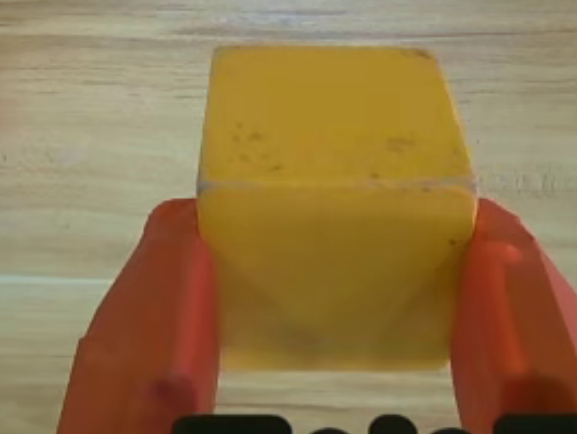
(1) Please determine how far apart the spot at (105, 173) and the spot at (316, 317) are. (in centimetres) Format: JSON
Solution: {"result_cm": 16.0}
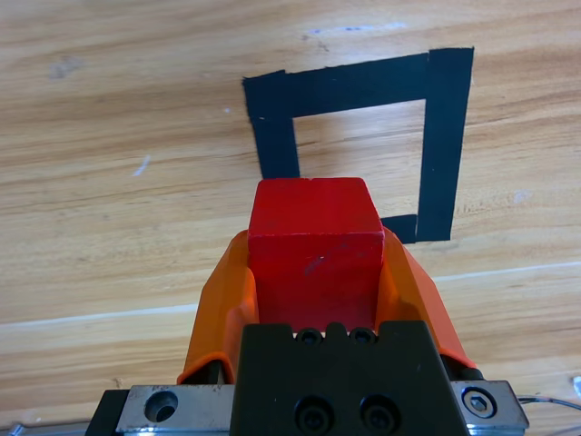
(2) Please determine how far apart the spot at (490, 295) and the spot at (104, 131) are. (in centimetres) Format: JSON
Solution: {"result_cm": 24.5}
